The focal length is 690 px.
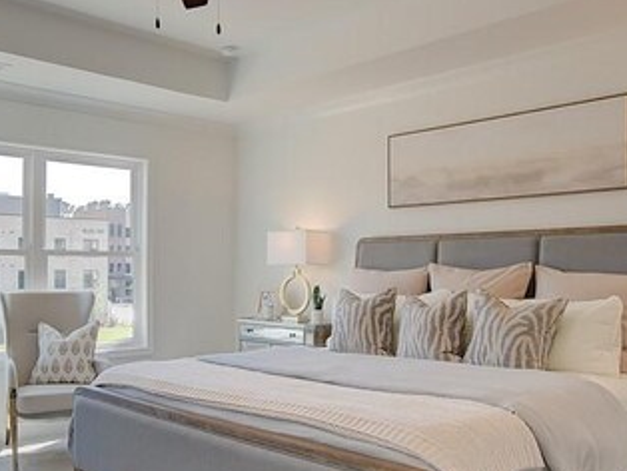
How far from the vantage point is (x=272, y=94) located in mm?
5104

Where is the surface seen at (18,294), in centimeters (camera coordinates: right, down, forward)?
(-202, 40, 448)

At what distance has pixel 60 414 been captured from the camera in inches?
157

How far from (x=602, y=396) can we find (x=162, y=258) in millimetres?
3636

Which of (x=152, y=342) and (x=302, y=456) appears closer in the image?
(x=302, y=456)

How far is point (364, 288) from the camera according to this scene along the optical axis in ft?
15.7

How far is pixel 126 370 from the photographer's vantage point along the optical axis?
11.0 ft

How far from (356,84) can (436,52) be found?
0.74m

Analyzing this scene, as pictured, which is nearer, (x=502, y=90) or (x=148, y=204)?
(x=502, y=90)

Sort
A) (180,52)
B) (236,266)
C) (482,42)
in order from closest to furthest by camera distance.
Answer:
(482,42)
(180,52)
(236,266)

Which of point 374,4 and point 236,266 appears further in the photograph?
point 236,266

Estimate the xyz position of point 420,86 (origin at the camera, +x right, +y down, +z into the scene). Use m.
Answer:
(0.71, -1.01, 4.90)

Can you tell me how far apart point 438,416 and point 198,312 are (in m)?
3.81

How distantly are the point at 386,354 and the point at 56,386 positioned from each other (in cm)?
208

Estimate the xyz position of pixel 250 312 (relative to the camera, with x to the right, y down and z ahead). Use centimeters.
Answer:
(-57, 69, 604)

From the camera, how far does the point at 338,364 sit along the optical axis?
136 inches

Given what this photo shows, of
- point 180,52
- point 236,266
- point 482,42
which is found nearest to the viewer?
point 482,42

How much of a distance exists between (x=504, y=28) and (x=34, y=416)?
345cm

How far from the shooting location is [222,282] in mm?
6083

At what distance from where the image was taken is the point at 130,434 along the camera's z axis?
9.93ft

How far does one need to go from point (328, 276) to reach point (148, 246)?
58.5 inches

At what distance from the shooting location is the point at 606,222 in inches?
162

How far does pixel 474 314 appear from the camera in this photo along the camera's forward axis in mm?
3775
